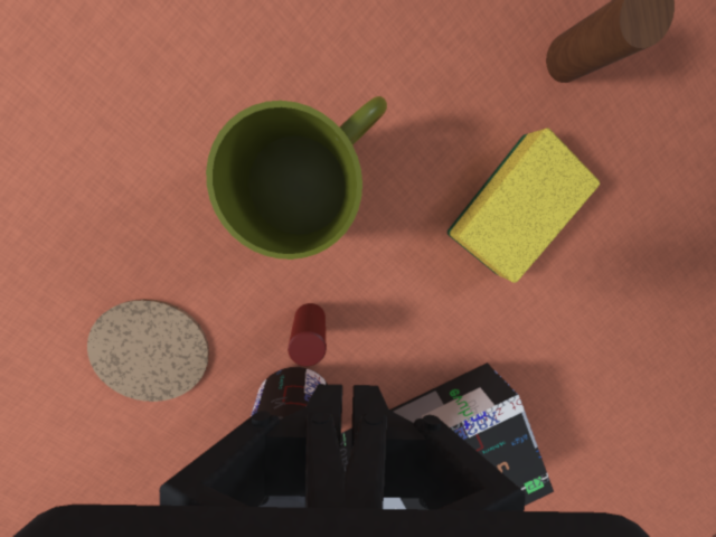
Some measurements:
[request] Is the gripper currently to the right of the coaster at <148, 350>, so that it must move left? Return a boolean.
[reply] true
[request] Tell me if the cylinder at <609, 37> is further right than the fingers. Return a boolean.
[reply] true
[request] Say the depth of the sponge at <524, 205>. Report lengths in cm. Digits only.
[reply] 23.3
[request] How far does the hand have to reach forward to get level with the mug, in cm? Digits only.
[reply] 13.7
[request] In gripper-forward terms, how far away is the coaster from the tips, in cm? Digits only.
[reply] 14.9
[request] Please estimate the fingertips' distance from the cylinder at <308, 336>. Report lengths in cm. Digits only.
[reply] 10.8
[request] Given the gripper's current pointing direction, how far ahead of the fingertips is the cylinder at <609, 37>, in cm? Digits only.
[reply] 9.4
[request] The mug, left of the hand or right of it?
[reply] left
